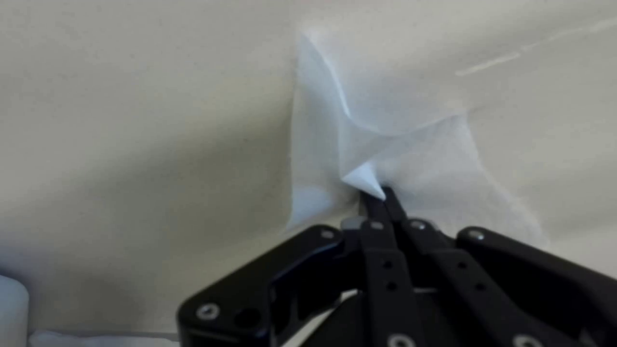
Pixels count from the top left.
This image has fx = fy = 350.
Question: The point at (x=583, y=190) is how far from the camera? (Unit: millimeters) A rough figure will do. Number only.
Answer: 168

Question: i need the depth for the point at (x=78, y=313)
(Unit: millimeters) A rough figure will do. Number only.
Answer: 219

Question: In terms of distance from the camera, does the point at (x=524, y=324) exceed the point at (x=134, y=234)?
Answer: no

